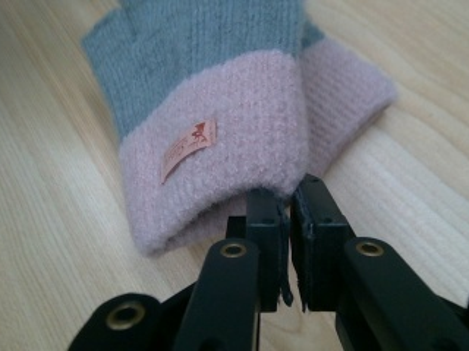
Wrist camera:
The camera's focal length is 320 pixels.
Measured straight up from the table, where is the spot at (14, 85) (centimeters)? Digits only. 0.0
